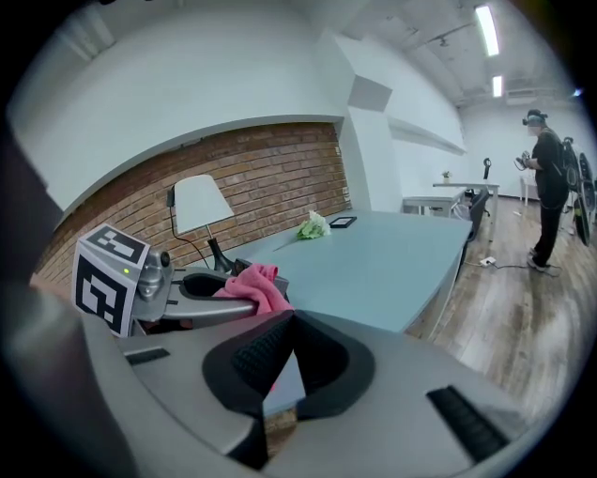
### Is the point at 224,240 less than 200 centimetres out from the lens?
Yep.

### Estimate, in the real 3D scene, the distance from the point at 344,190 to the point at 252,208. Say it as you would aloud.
Sixty-seven centimetres.

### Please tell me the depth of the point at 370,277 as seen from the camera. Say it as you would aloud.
Twenty-nine centimetres.

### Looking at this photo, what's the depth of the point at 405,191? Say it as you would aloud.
One hundred thirty-one centimetres.

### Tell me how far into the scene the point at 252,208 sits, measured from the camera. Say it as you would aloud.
Eighty centimetres.

